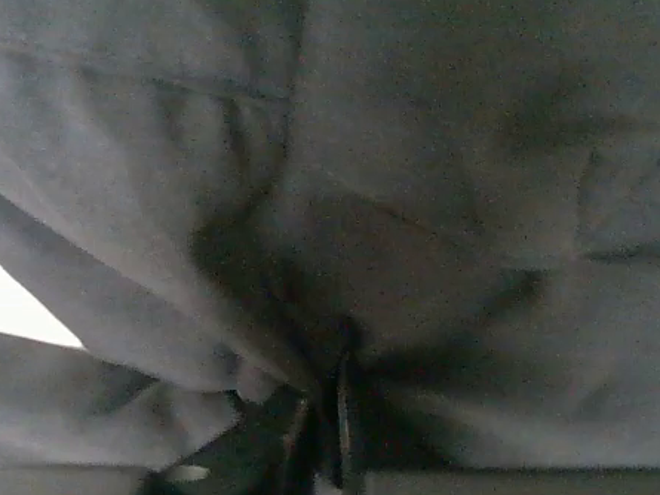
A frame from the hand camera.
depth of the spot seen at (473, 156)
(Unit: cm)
11
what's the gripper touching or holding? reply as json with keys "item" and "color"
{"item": "fabric", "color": "dark grey"}
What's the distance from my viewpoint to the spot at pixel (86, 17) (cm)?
12
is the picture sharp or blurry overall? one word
blurry
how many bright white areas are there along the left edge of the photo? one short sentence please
there's one bright white area along the left edge.
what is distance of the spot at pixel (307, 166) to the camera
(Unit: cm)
12
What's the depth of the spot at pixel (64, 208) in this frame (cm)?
13
